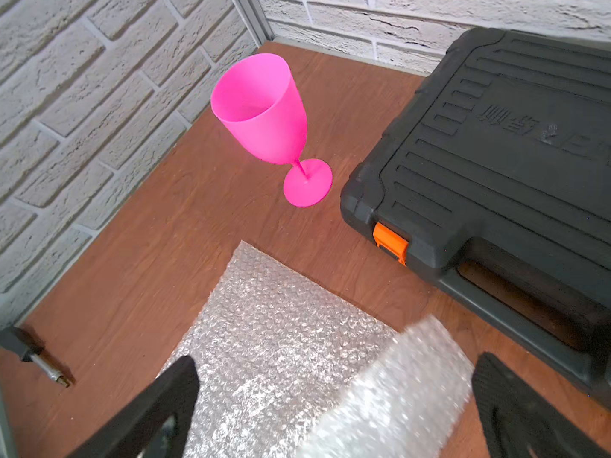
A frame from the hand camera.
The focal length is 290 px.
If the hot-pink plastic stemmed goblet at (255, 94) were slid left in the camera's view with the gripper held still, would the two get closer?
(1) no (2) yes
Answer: (1)
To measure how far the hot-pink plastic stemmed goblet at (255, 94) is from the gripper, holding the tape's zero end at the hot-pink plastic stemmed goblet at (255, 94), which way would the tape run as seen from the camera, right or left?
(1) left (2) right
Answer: (2)
